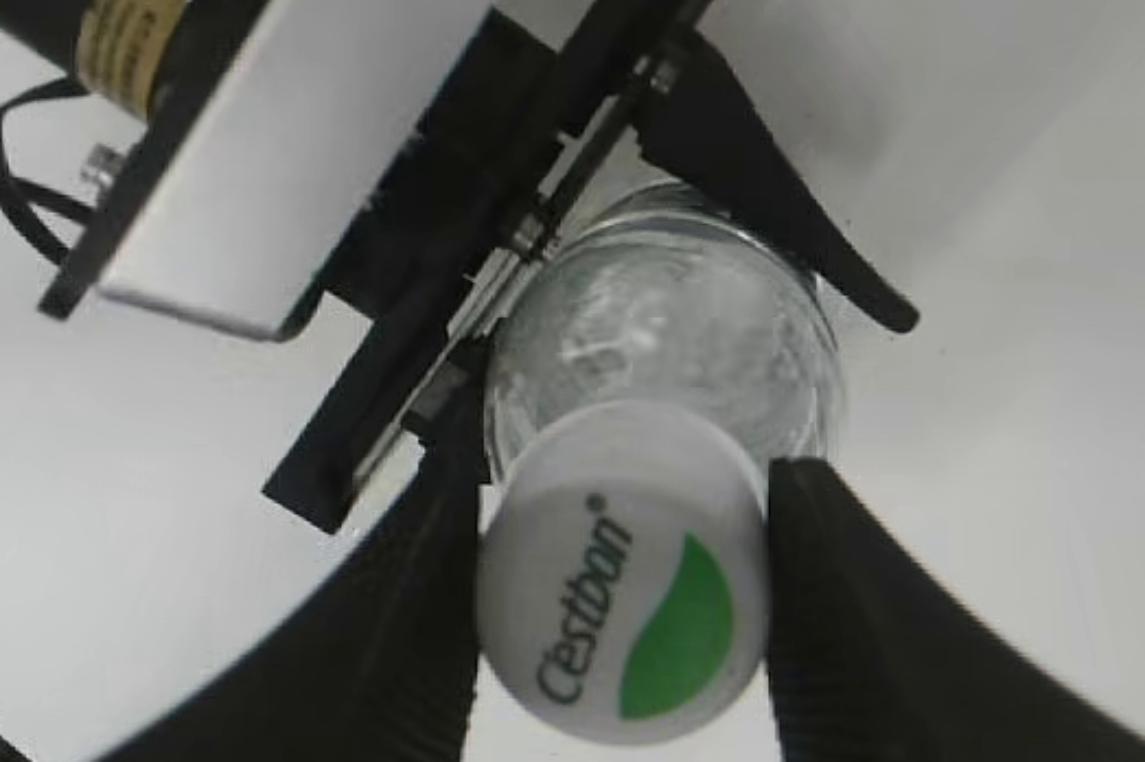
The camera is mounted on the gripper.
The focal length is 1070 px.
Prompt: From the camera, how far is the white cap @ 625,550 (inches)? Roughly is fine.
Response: 4in

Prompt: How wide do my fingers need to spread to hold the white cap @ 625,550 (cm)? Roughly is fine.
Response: 3cm

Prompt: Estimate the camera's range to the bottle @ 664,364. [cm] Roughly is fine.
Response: 15cm

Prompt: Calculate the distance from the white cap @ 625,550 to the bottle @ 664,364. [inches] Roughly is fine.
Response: 2in

